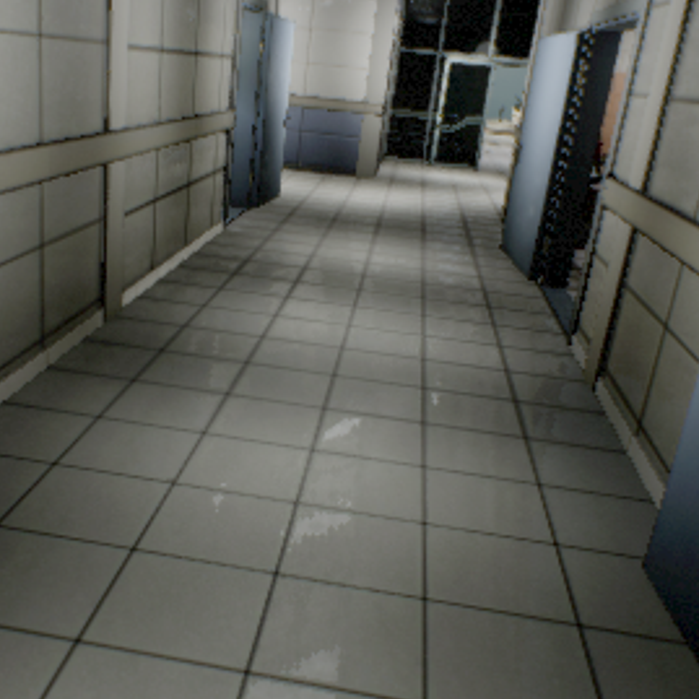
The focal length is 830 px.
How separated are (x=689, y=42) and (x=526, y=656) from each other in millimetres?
3161

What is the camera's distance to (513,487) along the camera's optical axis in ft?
11.9

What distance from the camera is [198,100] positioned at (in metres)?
6.71

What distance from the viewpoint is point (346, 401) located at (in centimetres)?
433

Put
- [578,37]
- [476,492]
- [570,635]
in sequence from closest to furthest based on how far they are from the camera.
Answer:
[570,635] < [476,492] < [578,37]

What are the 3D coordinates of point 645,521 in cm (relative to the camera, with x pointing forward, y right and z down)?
(350, 120, 71)

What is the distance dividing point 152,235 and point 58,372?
1950 mm

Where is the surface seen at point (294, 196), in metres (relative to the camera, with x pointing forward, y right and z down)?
(10.83, -0.75, -1.97)

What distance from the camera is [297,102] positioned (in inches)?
512

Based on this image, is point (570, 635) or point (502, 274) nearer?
point (570, 635)

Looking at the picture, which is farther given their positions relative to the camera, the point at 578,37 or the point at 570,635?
the point at 578,37

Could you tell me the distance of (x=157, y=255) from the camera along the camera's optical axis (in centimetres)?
611

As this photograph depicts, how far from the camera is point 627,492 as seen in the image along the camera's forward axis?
3.73 meters

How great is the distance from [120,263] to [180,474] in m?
2.28

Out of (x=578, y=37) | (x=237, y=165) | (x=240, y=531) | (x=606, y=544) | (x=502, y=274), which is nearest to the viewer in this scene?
(x=240, y=531)

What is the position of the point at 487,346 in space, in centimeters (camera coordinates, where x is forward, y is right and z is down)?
(554, 88, -1)

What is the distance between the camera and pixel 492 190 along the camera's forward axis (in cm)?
1359

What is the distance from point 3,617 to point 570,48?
6.28 metres

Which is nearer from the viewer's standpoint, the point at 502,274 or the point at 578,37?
the point at 578,37

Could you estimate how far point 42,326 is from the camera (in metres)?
4.18

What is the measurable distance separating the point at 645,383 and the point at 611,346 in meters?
0.72

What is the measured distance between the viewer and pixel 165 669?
2.26 meters

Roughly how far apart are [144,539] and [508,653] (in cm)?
127
